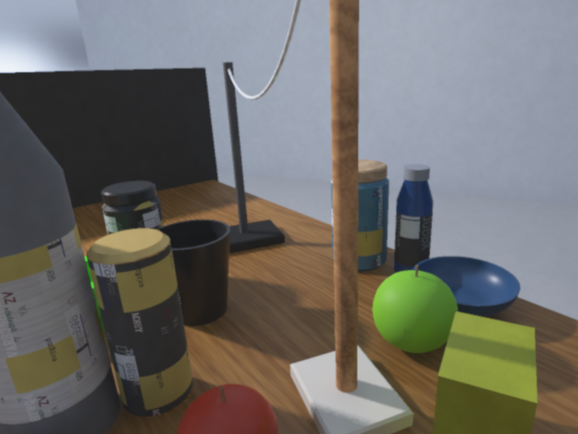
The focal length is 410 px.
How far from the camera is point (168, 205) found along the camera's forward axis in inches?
31.93

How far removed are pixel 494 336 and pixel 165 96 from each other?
80.7cm

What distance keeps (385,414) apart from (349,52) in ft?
0.772

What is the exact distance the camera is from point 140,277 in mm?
271

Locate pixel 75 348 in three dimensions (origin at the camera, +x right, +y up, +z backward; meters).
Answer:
(-0.136, -0.084, -0.270)

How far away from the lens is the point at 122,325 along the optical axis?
0.279 metres

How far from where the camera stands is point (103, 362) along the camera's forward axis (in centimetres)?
29.6

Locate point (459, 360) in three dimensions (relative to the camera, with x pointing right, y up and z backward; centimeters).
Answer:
(10.1, -8.5, -23.5)

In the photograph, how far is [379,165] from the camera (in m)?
0.483

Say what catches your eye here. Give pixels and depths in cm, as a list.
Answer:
- can (142, 319): 28.0 cm
- block (485, 404): 21.6 cm
- bowl (474, 283): 44.6 cm

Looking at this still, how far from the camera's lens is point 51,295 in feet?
0.826

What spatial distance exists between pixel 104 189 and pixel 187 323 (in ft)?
0.598

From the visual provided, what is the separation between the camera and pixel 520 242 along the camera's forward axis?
2.368m

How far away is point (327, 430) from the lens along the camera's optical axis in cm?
26.9

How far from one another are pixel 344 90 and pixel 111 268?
0.180 metres
